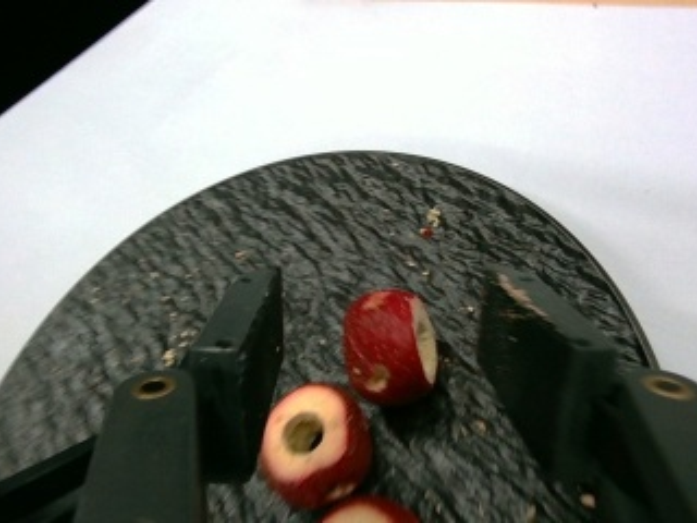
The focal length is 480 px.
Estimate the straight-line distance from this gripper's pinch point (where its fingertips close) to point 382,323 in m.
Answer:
0.013

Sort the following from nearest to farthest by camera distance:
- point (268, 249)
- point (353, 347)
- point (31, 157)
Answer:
point (353, 347) < point (268, 249) < point (31, 157)

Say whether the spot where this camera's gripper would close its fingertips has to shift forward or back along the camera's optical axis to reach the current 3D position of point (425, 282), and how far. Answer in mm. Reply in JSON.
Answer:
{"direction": "forward", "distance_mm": 42}

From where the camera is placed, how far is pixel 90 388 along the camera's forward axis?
0.562ft

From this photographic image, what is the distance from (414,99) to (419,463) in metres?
0.177

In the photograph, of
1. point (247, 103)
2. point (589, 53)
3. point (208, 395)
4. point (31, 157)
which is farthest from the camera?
point (31, 157)

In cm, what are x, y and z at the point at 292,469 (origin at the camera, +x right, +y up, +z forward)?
(-1.4, -5.1, 11.6)

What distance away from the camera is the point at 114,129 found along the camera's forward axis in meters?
0.321

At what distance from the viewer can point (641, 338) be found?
0.378 ft

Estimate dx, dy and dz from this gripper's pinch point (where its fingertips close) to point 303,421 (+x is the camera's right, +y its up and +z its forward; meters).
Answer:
(-0.020, -0.035, 0.010)

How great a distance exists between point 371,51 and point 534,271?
0.193 m

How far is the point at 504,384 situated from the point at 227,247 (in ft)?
0.427

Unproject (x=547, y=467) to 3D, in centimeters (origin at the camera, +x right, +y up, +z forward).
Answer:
(3.2, -3.3, 7.7)

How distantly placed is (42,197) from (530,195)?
287 mm

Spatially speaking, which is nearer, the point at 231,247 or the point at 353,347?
the point at 353,347

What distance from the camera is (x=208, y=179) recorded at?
252 mm

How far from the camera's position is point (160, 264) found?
0.193 metres

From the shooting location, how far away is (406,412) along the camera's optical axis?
135 mm

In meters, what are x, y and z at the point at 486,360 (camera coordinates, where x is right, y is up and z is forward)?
(0.029, -0.021, 0.100)

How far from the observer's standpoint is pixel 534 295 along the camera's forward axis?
86 millimetres

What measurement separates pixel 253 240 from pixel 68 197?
0.548 feet

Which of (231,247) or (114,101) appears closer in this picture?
(231,247)

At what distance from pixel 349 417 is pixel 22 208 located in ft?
0.919

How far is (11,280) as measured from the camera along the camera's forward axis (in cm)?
25.3

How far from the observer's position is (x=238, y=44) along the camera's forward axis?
1.121 ft

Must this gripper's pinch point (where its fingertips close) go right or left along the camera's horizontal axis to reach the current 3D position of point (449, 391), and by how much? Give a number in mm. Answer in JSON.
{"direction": "right", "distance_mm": 20}

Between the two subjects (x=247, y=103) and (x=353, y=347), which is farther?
(x=247, y=103)
